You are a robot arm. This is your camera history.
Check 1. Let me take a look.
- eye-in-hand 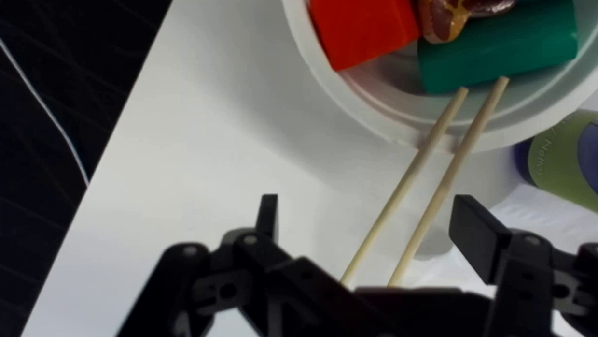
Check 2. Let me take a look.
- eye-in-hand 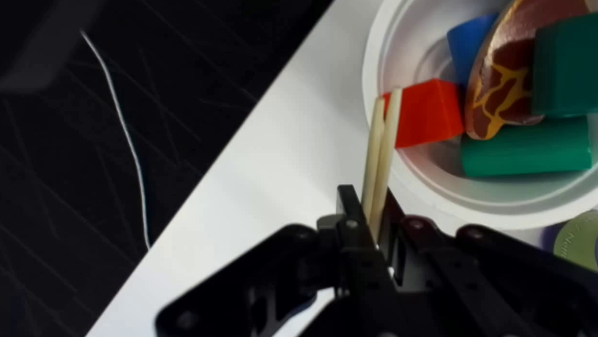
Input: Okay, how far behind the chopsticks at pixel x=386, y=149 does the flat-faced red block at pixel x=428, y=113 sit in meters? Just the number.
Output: 0.031
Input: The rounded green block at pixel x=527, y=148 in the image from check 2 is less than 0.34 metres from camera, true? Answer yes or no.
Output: yes
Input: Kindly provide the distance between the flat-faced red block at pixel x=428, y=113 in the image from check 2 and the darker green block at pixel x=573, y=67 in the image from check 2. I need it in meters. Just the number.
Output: 0.064
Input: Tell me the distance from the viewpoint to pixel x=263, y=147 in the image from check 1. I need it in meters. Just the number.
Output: 0.210
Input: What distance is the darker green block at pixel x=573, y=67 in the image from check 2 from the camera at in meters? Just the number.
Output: 0.161
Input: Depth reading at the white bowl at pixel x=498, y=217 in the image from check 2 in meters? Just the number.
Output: 0.193
